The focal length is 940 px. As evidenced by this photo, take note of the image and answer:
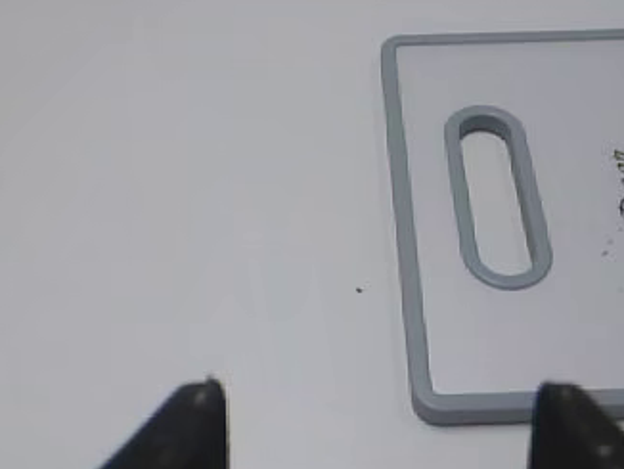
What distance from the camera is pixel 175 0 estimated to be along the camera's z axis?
0.547m

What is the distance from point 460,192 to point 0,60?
0.264 m

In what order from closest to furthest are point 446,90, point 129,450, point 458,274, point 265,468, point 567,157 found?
point 129,450 < point 265,468 < point 458,274 < point 567,157 < point 446,90

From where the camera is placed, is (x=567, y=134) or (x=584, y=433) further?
(x=567, y=134)

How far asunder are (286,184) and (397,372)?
0.378ft

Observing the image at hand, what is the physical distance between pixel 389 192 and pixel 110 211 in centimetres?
13.2

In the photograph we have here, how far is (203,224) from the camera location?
44.1cm

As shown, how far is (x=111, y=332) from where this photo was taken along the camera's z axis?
0.406 m

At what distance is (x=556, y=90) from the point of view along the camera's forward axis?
1.578ft

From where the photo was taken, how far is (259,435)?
0.373 meters

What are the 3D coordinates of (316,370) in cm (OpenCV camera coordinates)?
(0.2, 5.6, 38.9)

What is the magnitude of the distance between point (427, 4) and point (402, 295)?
0.676 ft

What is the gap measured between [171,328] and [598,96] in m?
0.245

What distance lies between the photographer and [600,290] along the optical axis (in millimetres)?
401

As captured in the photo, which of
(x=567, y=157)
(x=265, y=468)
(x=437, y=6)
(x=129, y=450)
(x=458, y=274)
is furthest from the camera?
(x=437, y=6)

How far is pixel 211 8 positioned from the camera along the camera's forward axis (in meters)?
0.542

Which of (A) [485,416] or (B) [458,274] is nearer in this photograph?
(A) [485,416]

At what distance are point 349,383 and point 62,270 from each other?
14.1 cm

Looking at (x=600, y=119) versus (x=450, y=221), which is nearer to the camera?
(x=450, y=221)

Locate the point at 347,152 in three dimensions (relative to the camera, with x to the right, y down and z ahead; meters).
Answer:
(0.018, -0.041, 0.465)

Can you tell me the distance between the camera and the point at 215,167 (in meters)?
0.463

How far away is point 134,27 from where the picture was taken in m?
0.534

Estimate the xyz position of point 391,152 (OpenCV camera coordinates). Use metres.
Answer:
(0.039, -0.041, 0.461)
